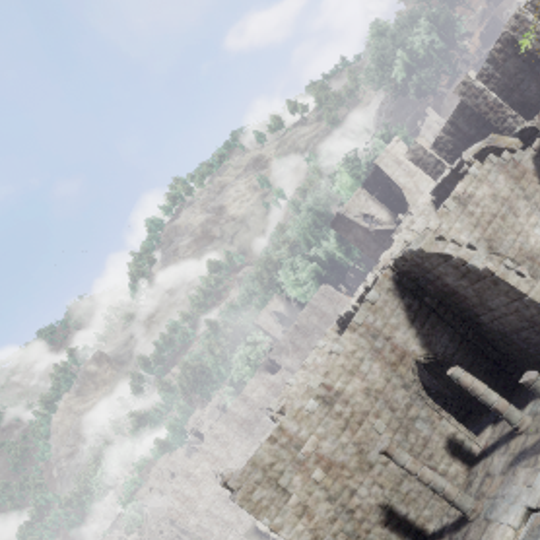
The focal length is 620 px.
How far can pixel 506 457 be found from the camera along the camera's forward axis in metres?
19.6

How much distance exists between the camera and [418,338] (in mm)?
23236

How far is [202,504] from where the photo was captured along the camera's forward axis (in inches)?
2654

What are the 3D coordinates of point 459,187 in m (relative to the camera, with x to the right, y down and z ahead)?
(7.88, -3.41, 25.21)

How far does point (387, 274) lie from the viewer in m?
23.9

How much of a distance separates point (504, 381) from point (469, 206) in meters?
7.38

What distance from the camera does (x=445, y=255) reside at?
66.2 feet

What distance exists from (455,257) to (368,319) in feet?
15.7

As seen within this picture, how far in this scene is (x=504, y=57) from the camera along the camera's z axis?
33.5 metres

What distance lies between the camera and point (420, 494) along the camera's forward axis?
21.5 meters

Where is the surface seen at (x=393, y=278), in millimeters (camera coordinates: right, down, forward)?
(4842, 353, 23772)

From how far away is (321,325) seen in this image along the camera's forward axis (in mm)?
72143

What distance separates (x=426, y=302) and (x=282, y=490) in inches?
346

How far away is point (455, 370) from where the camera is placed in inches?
785

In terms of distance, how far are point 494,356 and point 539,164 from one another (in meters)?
9.12

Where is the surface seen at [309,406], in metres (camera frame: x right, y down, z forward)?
(1.48, 4.90, 21.94)
